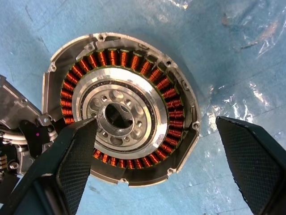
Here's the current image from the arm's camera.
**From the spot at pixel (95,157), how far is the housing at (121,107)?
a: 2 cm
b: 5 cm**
b

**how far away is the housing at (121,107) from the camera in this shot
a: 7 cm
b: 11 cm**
b

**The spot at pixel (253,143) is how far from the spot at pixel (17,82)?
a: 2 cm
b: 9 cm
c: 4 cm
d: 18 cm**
d

